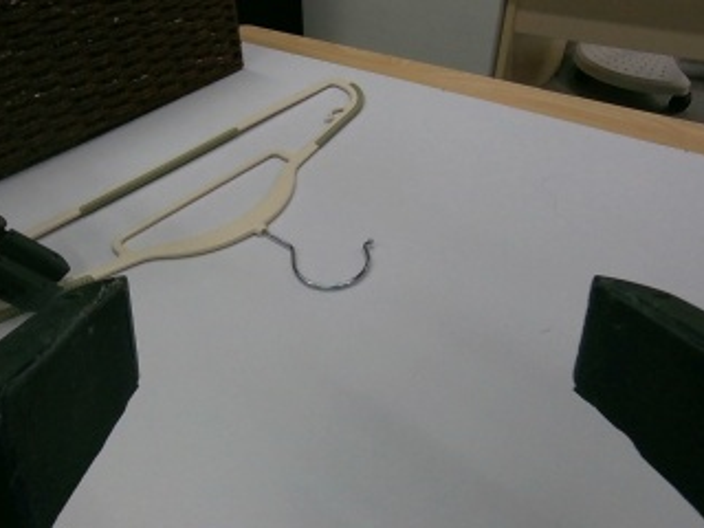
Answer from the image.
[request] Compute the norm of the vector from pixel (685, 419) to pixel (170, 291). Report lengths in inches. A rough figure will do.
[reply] 10 in
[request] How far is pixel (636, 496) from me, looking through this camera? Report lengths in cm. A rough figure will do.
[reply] 19 cm
